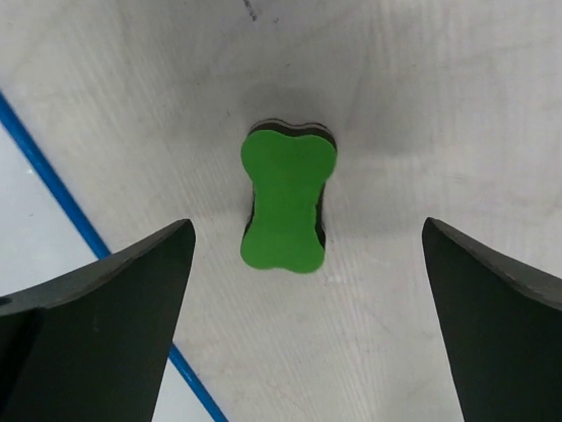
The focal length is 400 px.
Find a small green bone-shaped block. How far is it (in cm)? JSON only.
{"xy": [286, 201], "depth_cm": 18.9}
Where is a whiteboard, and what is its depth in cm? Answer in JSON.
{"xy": [15, 208], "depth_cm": 22.1}
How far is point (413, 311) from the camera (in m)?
0.238
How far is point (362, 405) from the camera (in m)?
0.277
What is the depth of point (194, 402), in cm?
28.7
